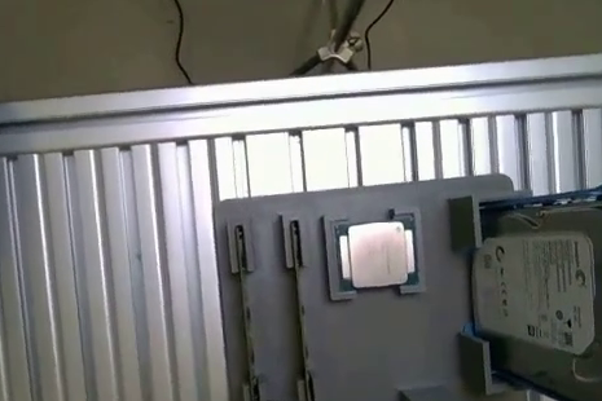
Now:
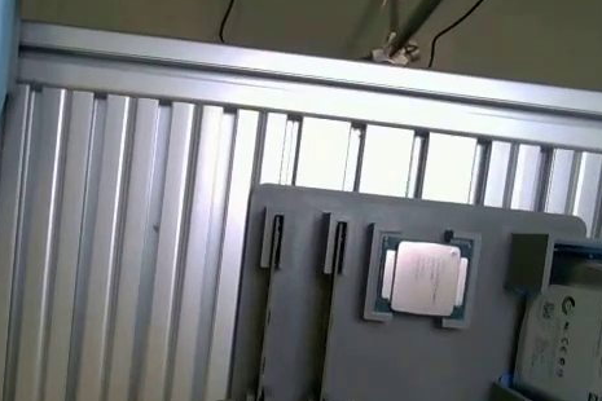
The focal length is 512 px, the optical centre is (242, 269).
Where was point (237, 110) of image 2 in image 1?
[187, 141]
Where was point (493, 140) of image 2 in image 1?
[415, 122]
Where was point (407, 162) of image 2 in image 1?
[343, 155]
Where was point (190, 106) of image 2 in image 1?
[147, 146]
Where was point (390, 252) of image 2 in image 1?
[342, 238]
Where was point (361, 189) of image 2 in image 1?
[308, 187]
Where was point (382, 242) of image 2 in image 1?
[334, 230]
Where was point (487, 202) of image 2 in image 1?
[421, 176]
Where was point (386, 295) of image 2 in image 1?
[347, 276]
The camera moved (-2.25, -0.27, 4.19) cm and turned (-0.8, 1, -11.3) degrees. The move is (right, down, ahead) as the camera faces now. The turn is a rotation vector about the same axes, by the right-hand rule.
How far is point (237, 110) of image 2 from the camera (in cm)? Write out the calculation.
In image 1: (187, 141)
Lens distortion: small
Corrected for the turn = (187, 141) rotated by (0.8, -1, 11.3) degrees = (205, 124)
Shift in x = 205 − 237 = -32 px
Pixels from centre = 205 − 242 = -37 px
Depth = (focal length × move right − pixels from centre × move ahead) / shift = (512 × (-2.25) − (-37) × 4.19) / (-32) = (-1152 − (-155.03)) / (-32) = -996.97 / (-32) = 31.2 cm
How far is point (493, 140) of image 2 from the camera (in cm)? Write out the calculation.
In image 1: (415, 122)
Lens distortion: small
Corrected for the turn = (415, 122) rotated by (0.8, -1, 11.3) degrees = (432, 151)
Shift in x = 432 − 493 = -61 px
Pixels from centre = 432 − 242 = 190 px
Depth = (focal length × move right − pixels from centre × move ahead) / shift = (512 × (-2.25) − 190 × 4.19) / (-61) = (-1152 − 796.1) / (-61) = -1948.1 / (-61) = 31.9 cm
